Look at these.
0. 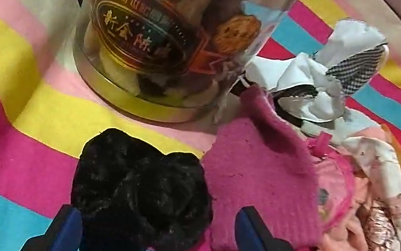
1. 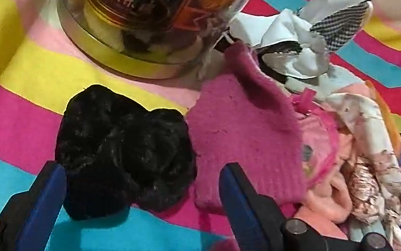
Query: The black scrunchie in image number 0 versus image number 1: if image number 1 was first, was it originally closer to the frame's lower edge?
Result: no
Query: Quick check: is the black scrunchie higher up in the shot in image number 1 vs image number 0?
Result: yes
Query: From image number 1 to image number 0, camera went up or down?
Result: up
